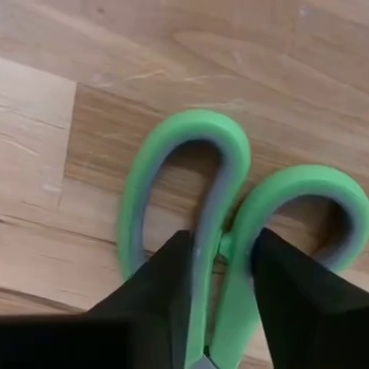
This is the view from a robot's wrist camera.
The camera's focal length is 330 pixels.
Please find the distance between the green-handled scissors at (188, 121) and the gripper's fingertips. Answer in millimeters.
41 millimeters
